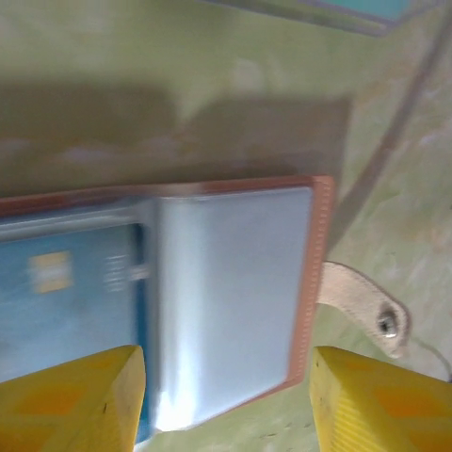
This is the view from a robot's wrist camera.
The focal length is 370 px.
1. If the empty pocket located at column 232, row 282 were shoved straight toward the card located at column 34, row 282, which way would it slide in the camera's view, left or right?
Left.
2. Suppose someone rolled the empty pocket located at column 232, row 282 directly at the card located at column 34, row 282. Would it head toward the left or right of the photo?
Left.
